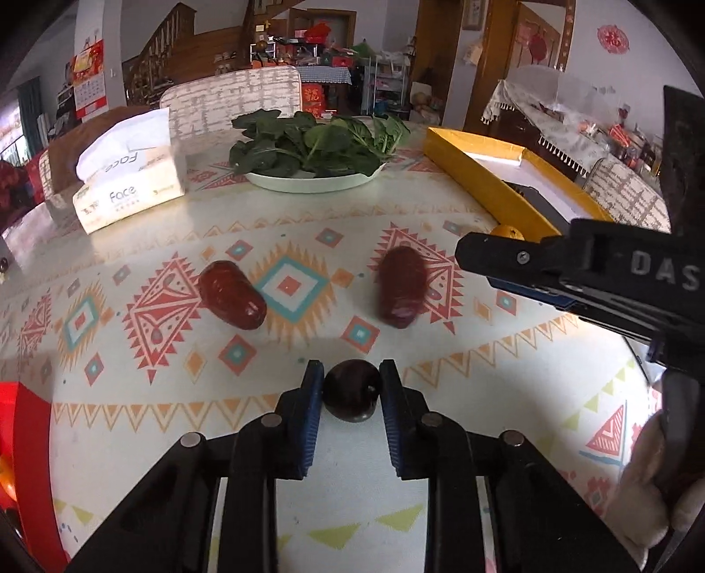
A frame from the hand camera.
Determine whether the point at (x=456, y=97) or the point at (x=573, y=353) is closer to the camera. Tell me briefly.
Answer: The point at (x=573, y=353) is closer to the camera.
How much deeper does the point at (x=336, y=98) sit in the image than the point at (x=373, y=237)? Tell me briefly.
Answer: It's 98.6in deeper.
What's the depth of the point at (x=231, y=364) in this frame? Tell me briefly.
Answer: 5.3in, roughly.
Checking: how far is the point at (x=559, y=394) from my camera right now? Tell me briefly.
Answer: 5.1in or so.
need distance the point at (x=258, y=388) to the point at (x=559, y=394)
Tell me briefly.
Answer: Straight line: 7.3in.
